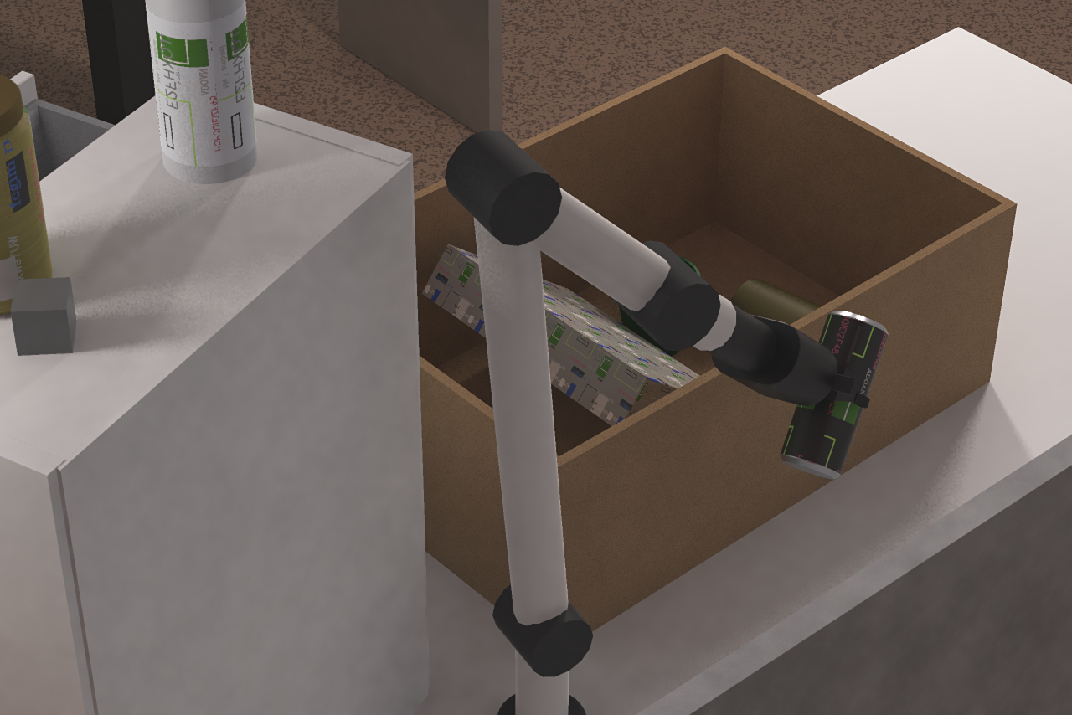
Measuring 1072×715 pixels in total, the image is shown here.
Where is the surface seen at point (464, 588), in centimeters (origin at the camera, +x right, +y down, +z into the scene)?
(-6.6, 21.3, 218.7)

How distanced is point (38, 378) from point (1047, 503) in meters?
0.659

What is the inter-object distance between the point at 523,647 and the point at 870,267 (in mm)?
751

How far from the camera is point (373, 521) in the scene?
6.142 ft

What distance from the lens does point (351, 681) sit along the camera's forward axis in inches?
75.95

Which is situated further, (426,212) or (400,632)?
(426,212)

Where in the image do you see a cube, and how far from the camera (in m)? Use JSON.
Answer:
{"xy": [43, 316], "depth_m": 1.534}

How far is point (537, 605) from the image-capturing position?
1.898 meters

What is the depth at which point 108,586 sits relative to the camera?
1552mm

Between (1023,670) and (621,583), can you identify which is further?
(621,583)

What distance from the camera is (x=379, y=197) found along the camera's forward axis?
171.4 cm

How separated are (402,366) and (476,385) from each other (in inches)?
23.27

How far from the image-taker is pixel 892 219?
7.979 feet

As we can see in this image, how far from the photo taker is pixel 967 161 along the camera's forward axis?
2764 millimetres

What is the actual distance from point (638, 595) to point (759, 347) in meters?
0.406

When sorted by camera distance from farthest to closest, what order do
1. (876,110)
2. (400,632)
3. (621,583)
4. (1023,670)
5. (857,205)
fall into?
(876,110) → (857,205) → (621,583) → (400,632) → (1023,670)

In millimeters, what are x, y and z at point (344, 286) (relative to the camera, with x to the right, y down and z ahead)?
(-138, -51, 1709)

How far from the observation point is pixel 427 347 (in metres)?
2.419
